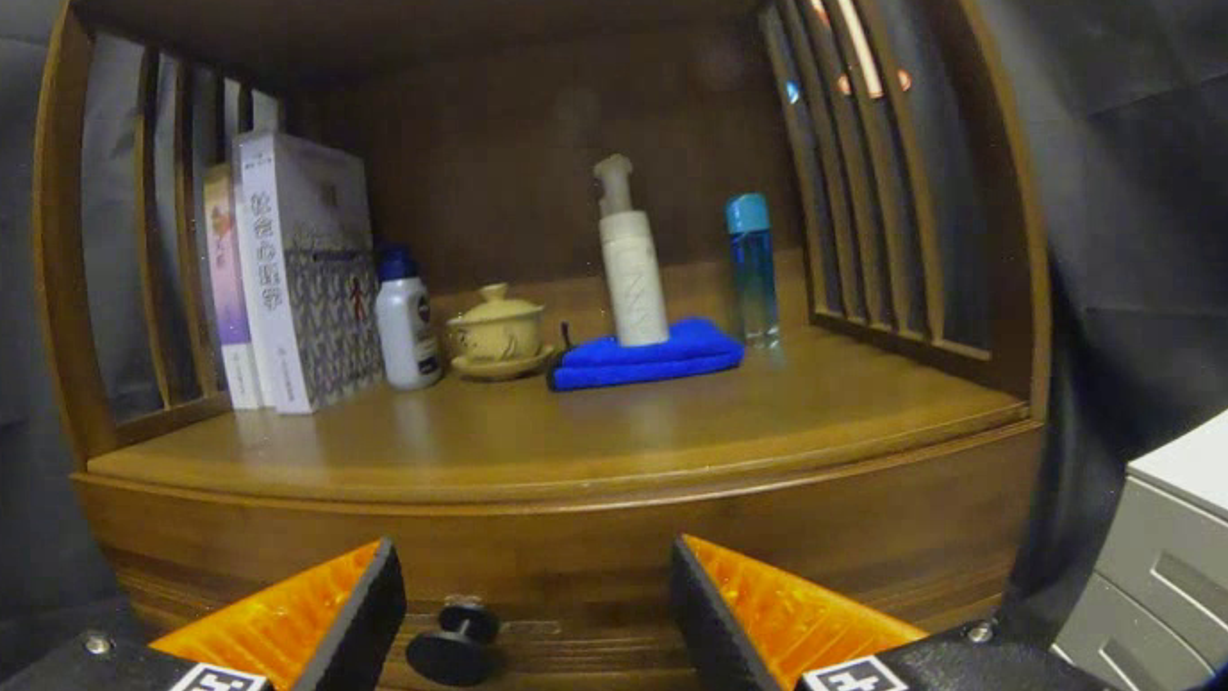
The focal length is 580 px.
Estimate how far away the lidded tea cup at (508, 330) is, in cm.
48.5
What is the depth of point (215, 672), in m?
0.06
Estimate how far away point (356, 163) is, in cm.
55.1
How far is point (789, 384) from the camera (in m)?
0.33
